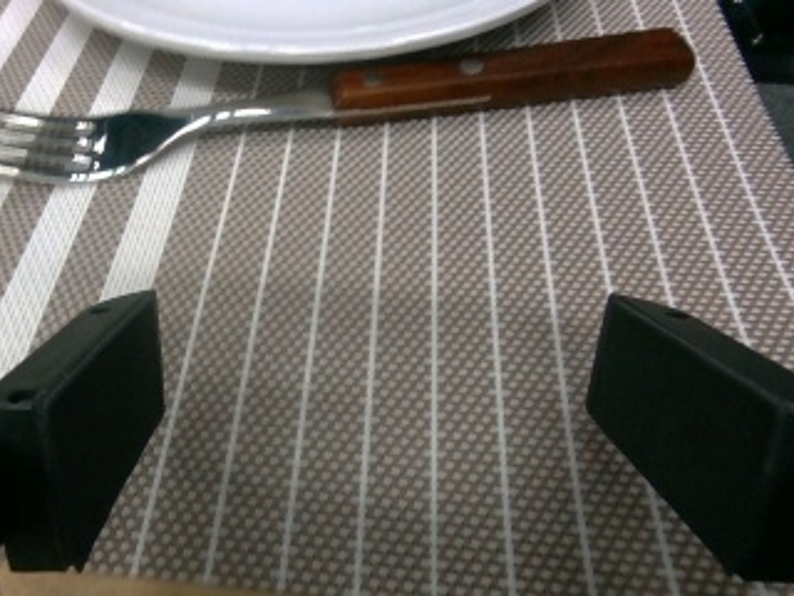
the brown wooden handle @ (641, 60) physical width	1.4 cm.
the brown wooden handle @ (641, 60) long side	9.7 cm.
the brown wooden handle @ (641, 60) to the fork @ (38, 147) straight line	16.2 cm.
